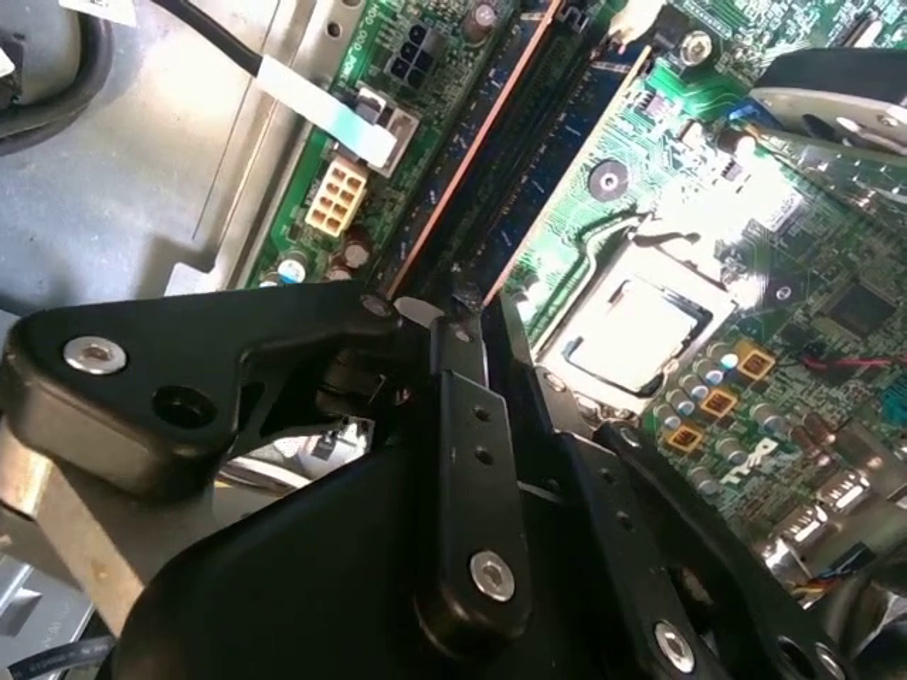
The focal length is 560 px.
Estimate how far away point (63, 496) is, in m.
0.065
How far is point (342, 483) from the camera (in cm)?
7.5
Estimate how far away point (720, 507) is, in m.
0.237
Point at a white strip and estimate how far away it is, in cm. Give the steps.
Position in the image: (329, 114)
Edge pixels: (261, 65), (390, 155)
Size in pixels = √((390 − 261)² + (155 − 65)²) = 157 px
True size ≈ 3.7 cm
Distance = focal length × true size ÷ size in pixels = 560 × 3.7 ÷ 157 = 13.2 cm
